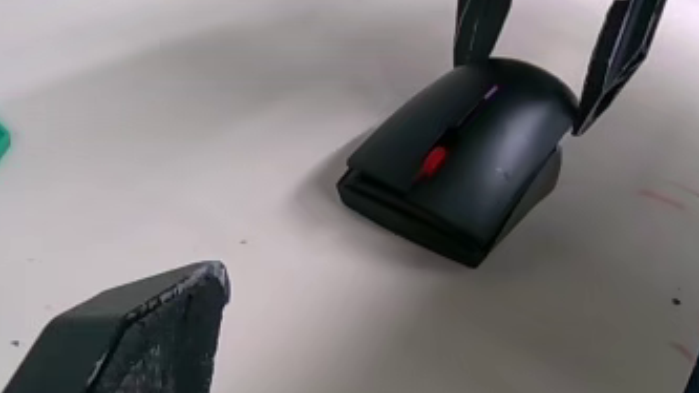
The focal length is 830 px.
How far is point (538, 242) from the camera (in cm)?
28.6
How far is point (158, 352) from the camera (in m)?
0.08
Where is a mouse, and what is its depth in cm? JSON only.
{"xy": [462, 160], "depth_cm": 27.4}
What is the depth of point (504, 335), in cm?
23.9
